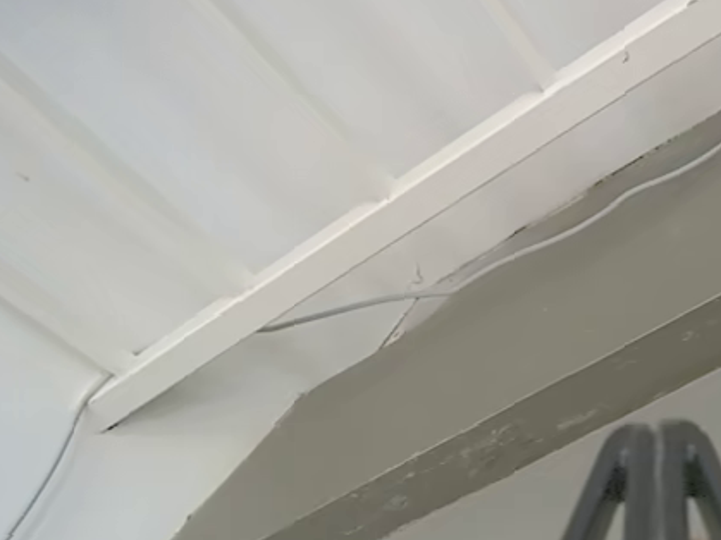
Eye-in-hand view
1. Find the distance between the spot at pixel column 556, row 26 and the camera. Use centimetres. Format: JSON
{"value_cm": 98.4}
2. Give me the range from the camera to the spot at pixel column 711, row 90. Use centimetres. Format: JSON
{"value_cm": 97.0}
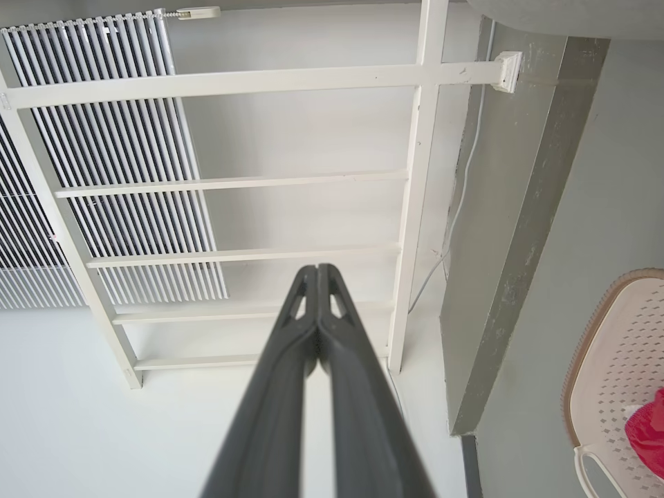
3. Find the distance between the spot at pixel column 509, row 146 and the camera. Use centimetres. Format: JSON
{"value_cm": 71.7}
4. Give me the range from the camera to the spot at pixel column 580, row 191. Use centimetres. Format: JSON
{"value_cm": 63.0}
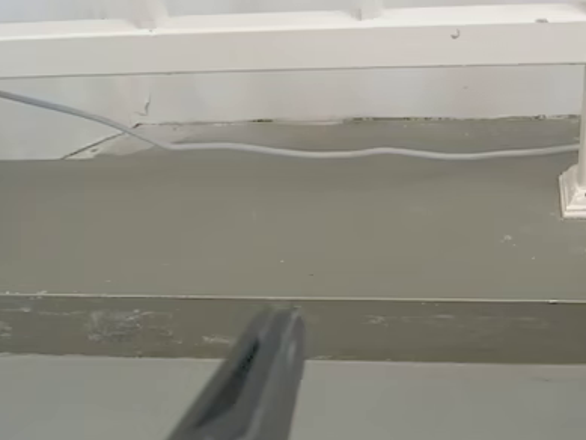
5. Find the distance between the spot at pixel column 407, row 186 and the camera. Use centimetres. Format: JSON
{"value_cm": 76.1}
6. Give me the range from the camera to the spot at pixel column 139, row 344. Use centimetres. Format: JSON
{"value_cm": 71.3}
